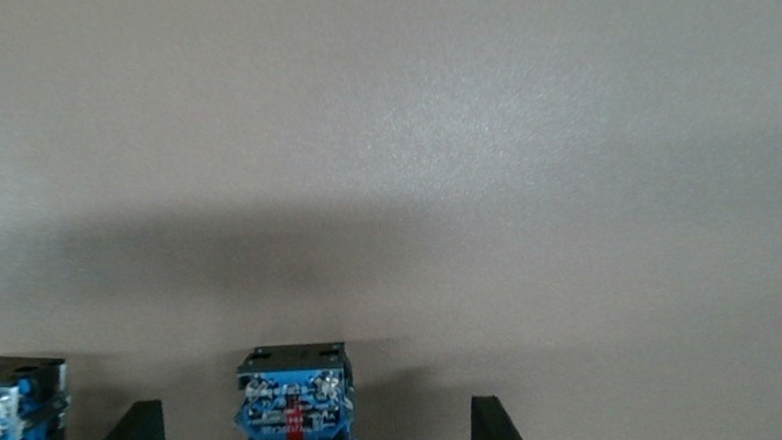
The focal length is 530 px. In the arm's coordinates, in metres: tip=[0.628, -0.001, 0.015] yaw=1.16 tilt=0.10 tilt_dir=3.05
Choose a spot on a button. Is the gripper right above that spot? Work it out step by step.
Button: pixel (299, 419)
Where the gripper would land: (317, 408)
Gap right in the image ≈ -0.005 m
Gap up in the image ≈ -0.003 m
Image right, in the arm's axes = (cos(yaw), sin(yaw)) = (cos(1.16), sin(1.16)) = (0.399, 0.917)
Image up, in the arm's axes = (-sin(yaw), cos(yaw)) = (-0.917, 0.399)
Move = gap right × image right + gap up × image up = -0.005 × (0.399, 0.917) + (-0.003) × (-0.917, 0.399) = (0.001, -0.006) m
New position = tip + move = (0.628, -0.001) + (0.001, -0.006) = (0.629, -0.007) m
Distance to move = √(0.001² + (-0.006)²) = 0.006 m
Lined up (within 0.02 m)? 0.006 < 0.02, so yes
